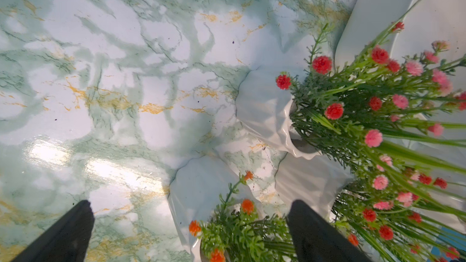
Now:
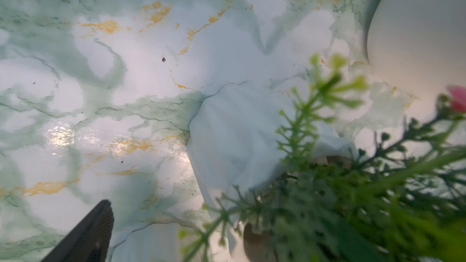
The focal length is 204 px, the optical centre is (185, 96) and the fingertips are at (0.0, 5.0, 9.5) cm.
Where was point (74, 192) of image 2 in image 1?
[166, 116]
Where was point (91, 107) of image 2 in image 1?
[191, 60]
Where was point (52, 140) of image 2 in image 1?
[166, 76]
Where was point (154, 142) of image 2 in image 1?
[218, 93]
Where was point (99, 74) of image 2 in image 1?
[201, 42]
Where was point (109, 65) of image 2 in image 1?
[207, 38]
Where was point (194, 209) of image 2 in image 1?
[231, 151]
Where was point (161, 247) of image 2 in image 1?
[211, 177]
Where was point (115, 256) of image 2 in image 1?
[178, 177]
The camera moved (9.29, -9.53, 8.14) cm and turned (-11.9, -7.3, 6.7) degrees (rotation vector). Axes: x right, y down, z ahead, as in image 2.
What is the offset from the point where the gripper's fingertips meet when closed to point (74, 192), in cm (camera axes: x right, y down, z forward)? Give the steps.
Match in image 1: (166, 116)
Lens distortion: small
Without the rotation = (166, 116) rotated by (11.9, 7.3, -6.7) degrees = (192, 74)
Disparity in x = 192 - 74 = 118 px
Pixels from centre = 192 - 185 = 7 px
Depth = (focal length * move right - pixels from centre * move ahead) / disparity = (204 * 9.29 - 7 * 8.14) / 118 = (1895.16 - 56.98) / 118 = 1838.18 / 118 = 15.6 cm
Right of the camera: about -8.6 cm
Down from the camera: about 6.9 cm
Offset = (right, down, depth) - fingertips = (-8.6, 6.9, 15.6) - (0.0, 5.0, 9.5) = (-8.6, 1.9, 6.1) cm
Between the fingers? no
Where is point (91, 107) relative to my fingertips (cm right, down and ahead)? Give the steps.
Match in image 1: (191, 60)
Lens distortion: small
Without the rotation = (191, 60) rotated by (11.9, 7.3, -6.7) degrees = (211, 11)
Disparity in x = 211 - 91 = 120 px
Pixels from centre = 211 - 185 = 26 px
Depth = (focal length * move right - pixels from centre * move ahead) / disparity = (204 * 9.29 - 26 * 8.14) / 120 = (1895.16 - 211.64) / 120 = 1683.52 / 120 = 14.0 cm
Right of the camera = (x - centre x) * depth / focal length = (91 - 185) * 14.0 / 204 = -6.5 cm
Down from the camera = (y - centre y) * depth / focal length = (107 - 96) * 14.0 / 204 = 0.8 cm
Offset = (right, down, depth) - fingertips = (-6.5, 0.8, 14.0) - (0.0, 5.0, 9.5) = (-6.5, -4.2, 4.5) cm
Between the fingers? no
